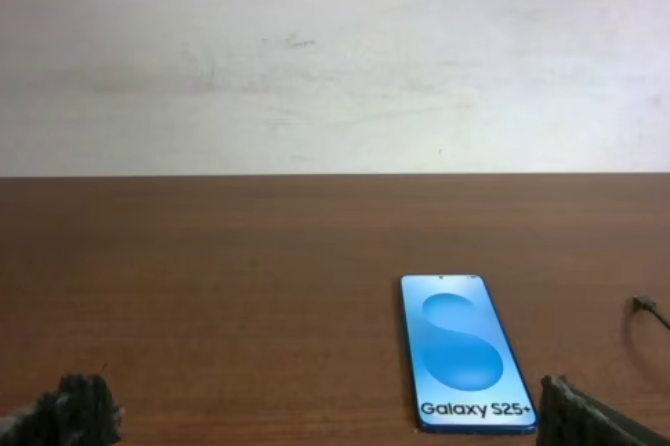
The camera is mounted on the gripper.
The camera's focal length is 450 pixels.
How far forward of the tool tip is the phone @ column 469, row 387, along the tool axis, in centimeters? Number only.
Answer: 15.7
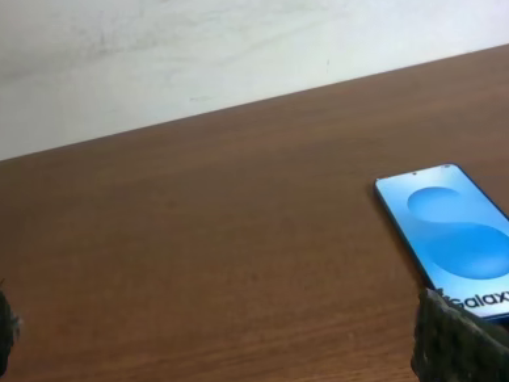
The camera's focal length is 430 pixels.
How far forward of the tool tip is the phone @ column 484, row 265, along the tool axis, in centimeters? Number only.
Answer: 15.2
